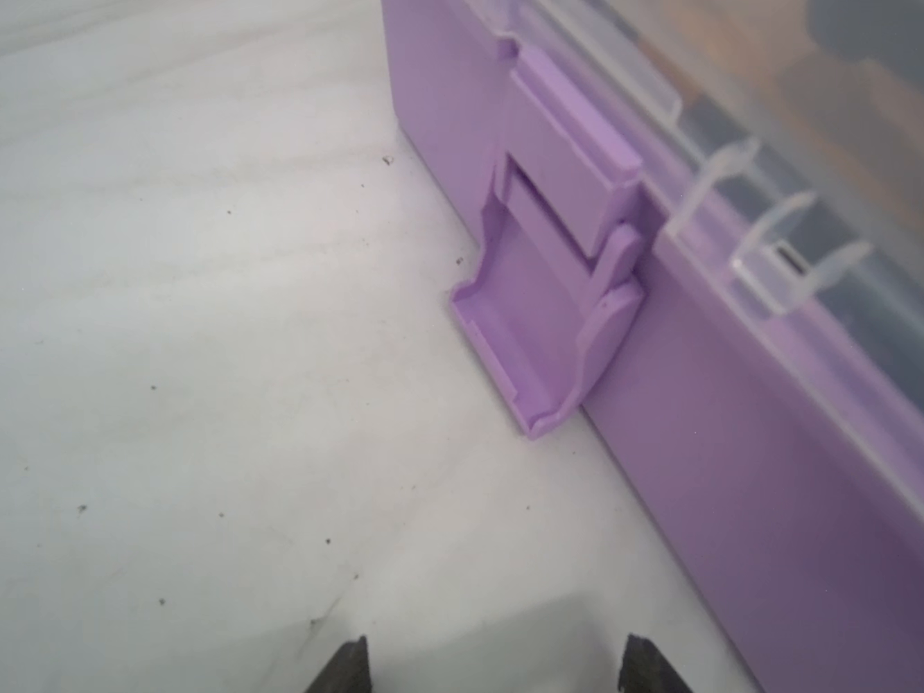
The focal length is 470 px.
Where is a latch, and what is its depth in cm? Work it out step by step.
Pixel: (548, 301)
Edge pixels: (515, 416), (597, 111)
Apparent size = √((597 − 515)² + (416 − 111)²) = 316 px
Real size ≈ 6.8 cm
Depth = focal length × real size / apparent size = 470 × 6.8 / 316 = 10.1 cm
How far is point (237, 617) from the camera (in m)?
0.102
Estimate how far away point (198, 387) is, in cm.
12.6
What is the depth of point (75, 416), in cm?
11.9
